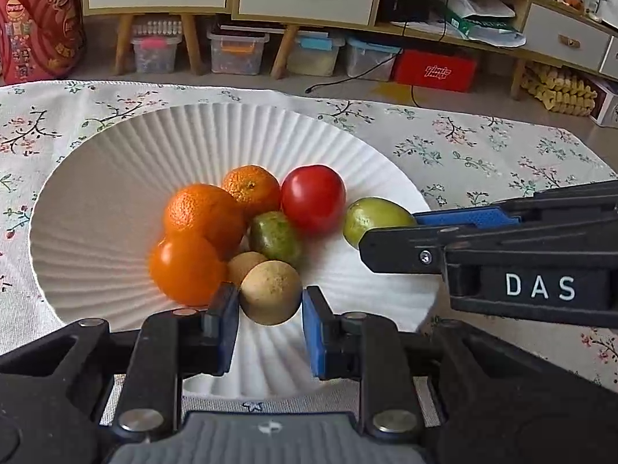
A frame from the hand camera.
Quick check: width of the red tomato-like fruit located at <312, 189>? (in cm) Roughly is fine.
About 4 cm
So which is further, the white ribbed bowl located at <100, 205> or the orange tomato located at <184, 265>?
The white ribbed bowl
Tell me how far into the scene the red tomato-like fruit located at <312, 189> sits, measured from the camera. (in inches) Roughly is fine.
About 9 in
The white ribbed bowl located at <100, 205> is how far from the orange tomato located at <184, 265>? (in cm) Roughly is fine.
About 7 cm
